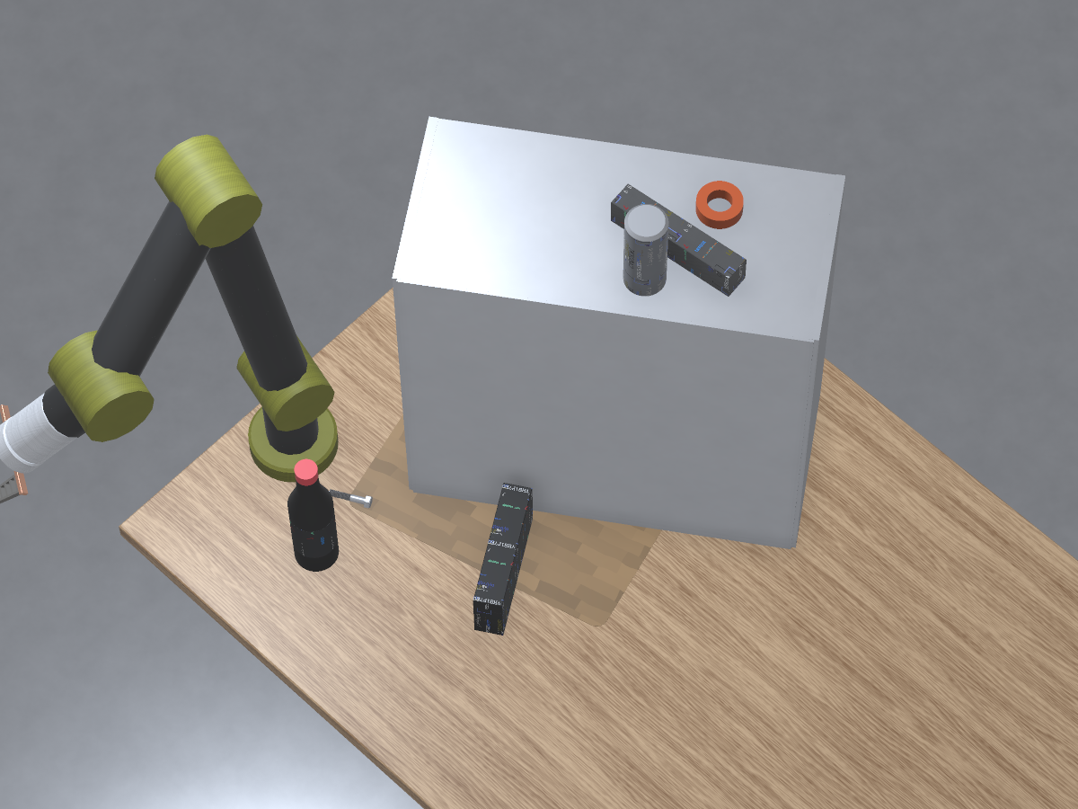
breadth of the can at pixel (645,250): 0.05 metres
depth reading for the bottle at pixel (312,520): 4.88 metres
